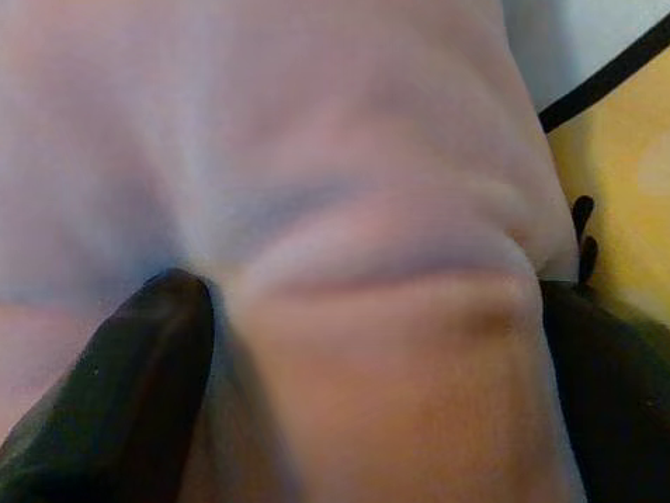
Prompt: Tell me how far into the scene the point at (481,283) sits, measured from the camera. Round it.
Response: 0.08 m

Prompt: Judging from the image, how far is the point at (342,33) from the point at (451,377)? Round it.
Response: 0.05 m

Prompt: Estimate the camera's range to the point at (342,33). Round it.
Response: 0.08 m

Prompt: Can you tell how far the point at (451,377) is from the camera? Round it.
Response: 0.08 m

Prompt: what is distance of the point at (467,86) to the camera
Round it.
Response: 0.09 m

Prompt: Camera distance of the point at (656,361)? Round it.
Response: 0.07 m

